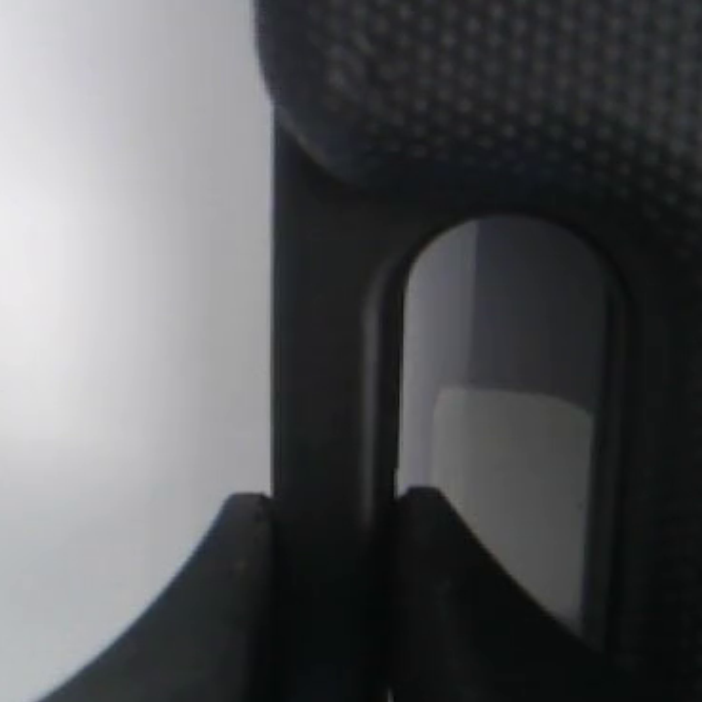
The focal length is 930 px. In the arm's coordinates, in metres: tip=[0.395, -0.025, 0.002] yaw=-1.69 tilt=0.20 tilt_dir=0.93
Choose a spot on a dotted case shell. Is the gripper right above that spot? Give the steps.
Dotted case shell: pixel (670, 164)
Spot straight below the gripper: (336, 599)
Gap right in the image ≈ 0.032 m
Gap up in the image ≈ 0.056 m
Image right, in the arm's axes = (cos(yaw), sin(yaw)) = (cos(-1.69), sin(-1.69)) = (-0.119, -0.993)
Image up, in the arm's axes = (-sin(yaw), cos(yaw)) = (0.993, -0.119)
Move = gap right * image right + gap up * image up = 0.032 * (-0.119, -0.993) + 0.056 * (0.993, -0.119) = (0.052, -0.038) m
New position = tip + move = (0.395, -0.025) + (0.052, -0.038) = (0.447, -0.063) m
Length of the move = sqrt(0.052^2 + (-0.038)^2) = 0.064 m
Lined up (within 0.02 m)? 0.064 >= 0.02, so no
